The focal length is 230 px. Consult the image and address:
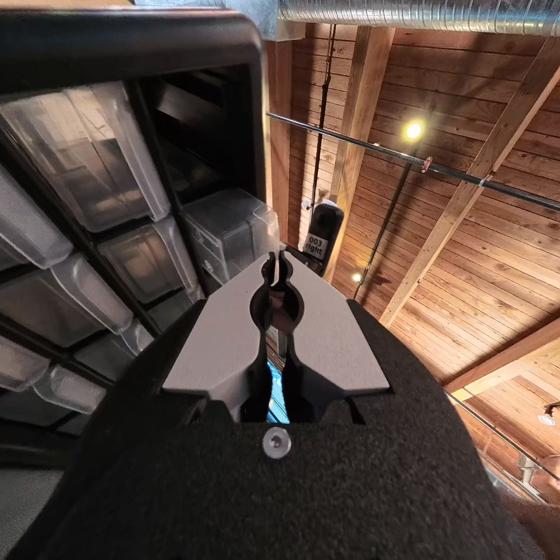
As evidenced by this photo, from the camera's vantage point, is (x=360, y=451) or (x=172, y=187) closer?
(x=360, y=451)

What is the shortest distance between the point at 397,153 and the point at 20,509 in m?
2.434

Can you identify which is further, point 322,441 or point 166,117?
point 166,117

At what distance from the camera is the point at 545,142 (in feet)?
5.624

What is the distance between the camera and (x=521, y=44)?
157.4cm

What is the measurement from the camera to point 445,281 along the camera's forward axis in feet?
9.171

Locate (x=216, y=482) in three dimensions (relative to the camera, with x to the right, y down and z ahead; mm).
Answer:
(-12, 38, 44)

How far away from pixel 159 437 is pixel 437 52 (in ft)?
9.544

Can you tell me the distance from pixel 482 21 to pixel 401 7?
1.431ft

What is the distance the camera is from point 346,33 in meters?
2.267

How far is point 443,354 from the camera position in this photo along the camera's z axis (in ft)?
10.986

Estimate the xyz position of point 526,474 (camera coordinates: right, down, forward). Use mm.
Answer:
(3180, 2520, 3037)

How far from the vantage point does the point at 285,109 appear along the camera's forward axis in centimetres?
313.0

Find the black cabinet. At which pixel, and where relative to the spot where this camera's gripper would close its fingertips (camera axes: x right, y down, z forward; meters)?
(121,39), offset (-0.050, -0.062, -0.078)

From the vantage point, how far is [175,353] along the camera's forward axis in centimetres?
7.4

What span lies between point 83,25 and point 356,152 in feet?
10.031

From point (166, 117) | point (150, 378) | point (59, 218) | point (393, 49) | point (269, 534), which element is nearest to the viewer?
point (269, 534)

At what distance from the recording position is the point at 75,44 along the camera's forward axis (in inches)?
2.72
